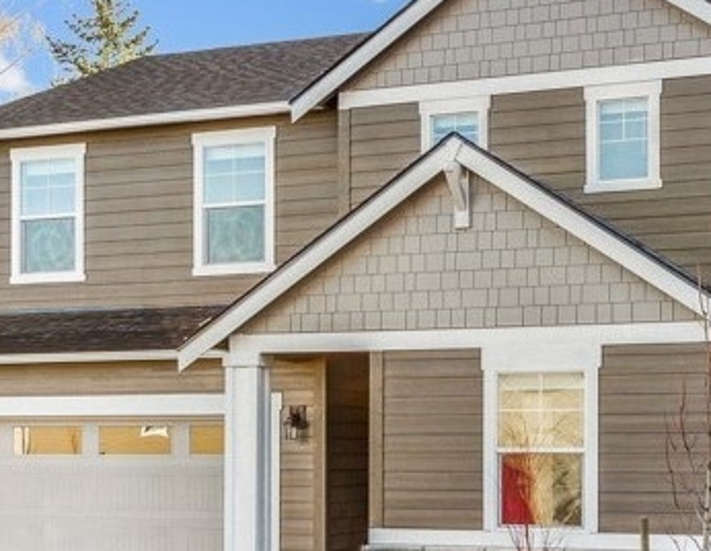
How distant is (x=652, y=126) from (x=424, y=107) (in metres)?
2.37

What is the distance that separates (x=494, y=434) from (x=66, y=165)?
23.3 feet

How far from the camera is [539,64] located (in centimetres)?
1488

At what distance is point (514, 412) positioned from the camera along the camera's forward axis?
13.0m

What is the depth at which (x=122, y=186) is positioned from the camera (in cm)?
1730

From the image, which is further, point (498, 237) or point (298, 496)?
point (298, 496)

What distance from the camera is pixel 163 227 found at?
17023 mm

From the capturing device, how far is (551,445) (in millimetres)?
12936

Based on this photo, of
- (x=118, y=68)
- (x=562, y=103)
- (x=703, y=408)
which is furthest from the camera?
(x=118, y=68)

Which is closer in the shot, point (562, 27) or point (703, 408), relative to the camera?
point (703, 408)

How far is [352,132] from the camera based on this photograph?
15.6 m

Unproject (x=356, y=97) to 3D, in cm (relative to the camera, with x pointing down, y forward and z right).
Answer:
(-187, 1565, 1)

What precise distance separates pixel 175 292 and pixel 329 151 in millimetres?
2425

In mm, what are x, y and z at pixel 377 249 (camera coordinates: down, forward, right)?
(-230, 13363, 194)

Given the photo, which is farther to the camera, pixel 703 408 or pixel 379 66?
pixel 379 66

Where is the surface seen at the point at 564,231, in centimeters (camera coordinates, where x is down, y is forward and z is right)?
(-38, 1268, 178)

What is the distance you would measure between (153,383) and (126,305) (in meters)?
1.41

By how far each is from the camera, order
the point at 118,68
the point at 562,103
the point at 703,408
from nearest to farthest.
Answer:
the point at 703,408 → the point at 562,103 → the point at 118,68

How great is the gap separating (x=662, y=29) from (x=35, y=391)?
7.80m

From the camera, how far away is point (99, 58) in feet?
156

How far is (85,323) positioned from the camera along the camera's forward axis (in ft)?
55.0

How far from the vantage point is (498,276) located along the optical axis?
42.6 ft

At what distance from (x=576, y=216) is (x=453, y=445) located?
2.32 meters
